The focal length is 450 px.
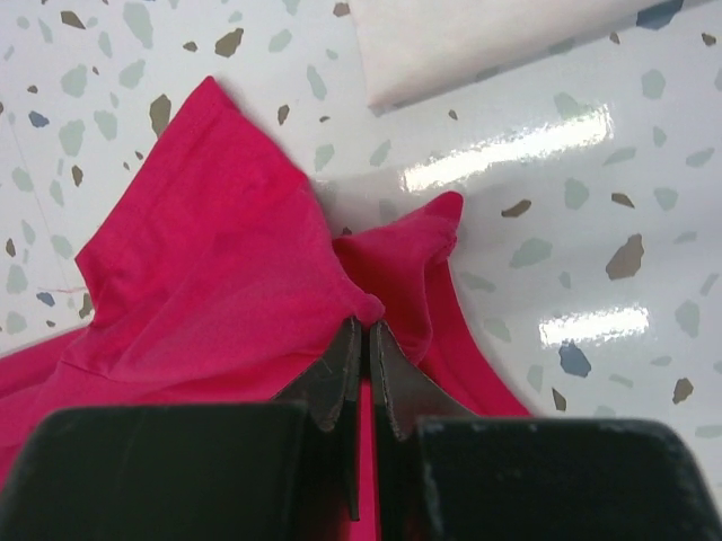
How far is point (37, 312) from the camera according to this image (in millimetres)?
306

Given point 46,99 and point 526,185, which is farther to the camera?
point 46,99

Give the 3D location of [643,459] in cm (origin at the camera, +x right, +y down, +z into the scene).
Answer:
(1.9, 1.3, 3.1)

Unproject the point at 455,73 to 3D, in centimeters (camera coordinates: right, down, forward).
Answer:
(3.6, -8.7, 18.8)

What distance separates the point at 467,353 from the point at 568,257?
66 millimetres

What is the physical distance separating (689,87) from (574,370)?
0.133m

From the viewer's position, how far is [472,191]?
0.701ft

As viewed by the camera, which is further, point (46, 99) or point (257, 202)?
point (46, 99)

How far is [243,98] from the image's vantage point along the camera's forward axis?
23.6cm

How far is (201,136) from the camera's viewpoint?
0.792ft

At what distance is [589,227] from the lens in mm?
203

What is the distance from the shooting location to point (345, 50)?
0.711ft

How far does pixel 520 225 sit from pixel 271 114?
140 millimetres

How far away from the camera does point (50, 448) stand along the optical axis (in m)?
0.032

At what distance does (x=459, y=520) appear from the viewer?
29 millimetres

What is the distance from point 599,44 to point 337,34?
119 mm

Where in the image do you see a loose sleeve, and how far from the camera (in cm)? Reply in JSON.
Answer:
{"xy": [203, 203], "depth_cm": 25.1}

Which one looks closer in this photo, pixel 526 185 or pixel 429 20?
pixel 429 20
